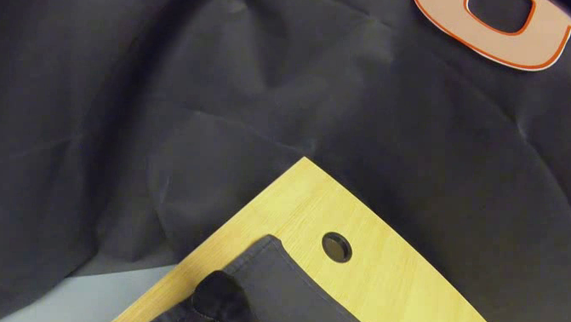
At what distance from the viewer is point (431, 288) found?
41.7 cm

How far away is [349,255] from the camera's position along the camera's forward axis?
38.7 centimetres

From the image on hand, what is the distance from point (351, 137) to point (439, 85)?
0.207m

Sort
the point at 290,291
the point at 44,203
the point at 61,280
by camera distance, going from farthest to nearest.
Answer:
the point at 61,280 → the point at 44,203 → the point at 290,291

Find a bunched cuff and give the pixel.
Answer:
(219, 305)

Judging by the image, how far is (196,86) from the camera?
1.742 ft

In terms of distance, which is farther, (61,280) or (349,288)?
(61,280)

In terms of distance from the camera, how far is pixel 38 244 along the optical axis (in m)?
0.448

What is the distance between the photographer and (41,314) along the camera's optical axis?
505 mm

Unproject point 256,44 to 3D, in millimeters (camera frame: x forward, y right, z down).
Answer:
(492, -48, -264)

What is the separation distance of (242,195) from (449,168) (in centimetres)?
47.9

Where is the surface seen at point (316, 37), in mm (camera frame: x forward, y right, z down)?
(455, 63, -261)

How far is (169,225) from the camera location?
2.312 ft

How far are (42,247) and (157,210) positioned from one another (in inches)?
14.01

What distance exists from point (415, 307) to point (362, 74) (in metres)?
0.462

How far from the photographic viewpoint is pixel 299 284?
0.307m

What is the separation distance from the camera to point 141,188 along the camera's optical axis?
633 millimetres

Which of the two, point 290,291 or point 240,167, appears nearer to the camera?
point 290,291
